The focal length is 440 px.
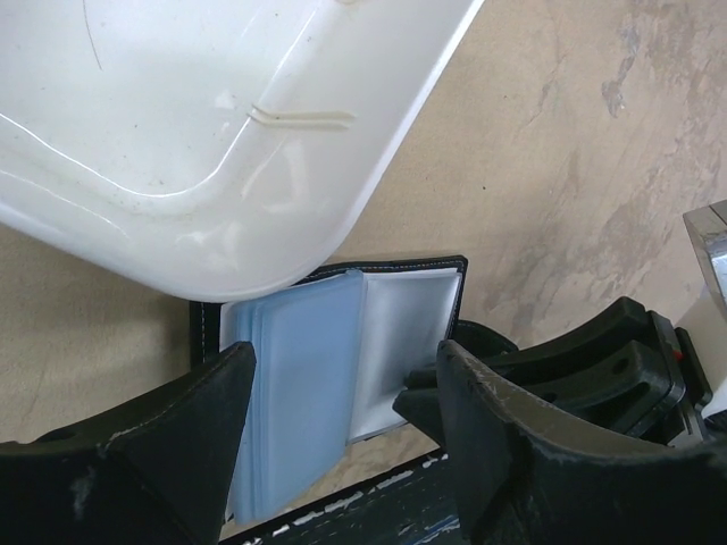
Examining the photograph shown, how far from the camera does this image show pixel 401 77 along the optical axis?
112mm

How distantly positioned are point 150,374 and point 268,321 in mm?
50

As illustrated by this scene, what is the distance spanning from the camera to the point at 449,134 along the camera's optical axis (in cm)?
22.3

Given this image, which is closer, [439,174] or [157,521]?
[157,521]

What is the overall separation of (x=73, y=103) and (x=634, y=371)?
206 millimetres

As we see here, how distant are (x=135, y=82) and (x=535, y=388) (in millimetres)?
191

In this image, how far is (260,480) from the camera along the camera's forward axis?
0.177 m

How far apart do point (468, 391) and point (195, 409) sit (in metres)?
0.062

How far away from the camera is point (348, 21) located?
6.22 inches

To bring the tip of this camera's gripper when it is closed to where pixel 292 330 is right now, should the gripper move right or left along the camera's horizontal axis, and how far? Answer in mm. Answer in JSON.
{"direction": "left", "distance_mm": 22}

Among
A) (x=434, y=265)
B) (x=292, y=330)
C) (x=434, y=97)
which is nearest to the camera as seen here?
(x=292, y=330)

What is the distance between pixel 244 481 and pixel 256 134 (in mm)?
135

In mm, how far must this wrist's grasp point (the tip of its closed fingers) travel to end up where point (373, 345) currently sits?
75

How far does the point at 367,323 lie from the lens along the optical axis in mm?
216

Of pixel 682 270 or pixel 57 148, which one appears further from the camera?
pixel 682 270

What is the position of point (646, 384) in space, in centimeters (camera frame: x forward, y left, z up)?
(15.9, -10.1, -3.9)

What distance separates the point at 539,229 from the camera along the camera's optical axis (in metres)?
0.297

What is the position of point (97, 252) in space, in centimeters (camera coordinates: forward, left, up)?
(7.4, 4.6, 0.4)

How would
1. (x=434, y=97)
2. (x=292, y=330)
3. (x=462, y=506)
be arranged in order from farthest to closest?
(x=434, y=97) → (x=292, y=330) → (x=462, y=506)

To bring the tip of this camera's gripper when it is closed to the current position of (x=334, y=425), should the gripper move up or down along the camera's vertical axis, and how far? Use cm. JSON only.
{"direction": "down", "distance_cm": 4.5}

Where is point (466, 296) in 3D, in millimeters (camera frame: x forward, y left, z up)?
(270, -59, -12)

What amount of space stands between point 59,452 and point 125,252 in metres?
0.034

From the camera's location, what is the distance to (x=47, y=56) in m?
0.123

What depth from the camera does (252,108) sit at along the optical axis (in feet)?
0.527

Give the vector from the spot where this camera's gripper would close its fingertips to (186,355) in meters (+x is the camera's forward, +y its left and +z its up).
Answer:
(0.025, 0.063, -0.006)

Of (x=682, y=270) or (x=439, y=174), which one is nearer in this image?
(x=439, y=174)

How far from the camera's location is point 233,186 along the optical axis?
16.0cm
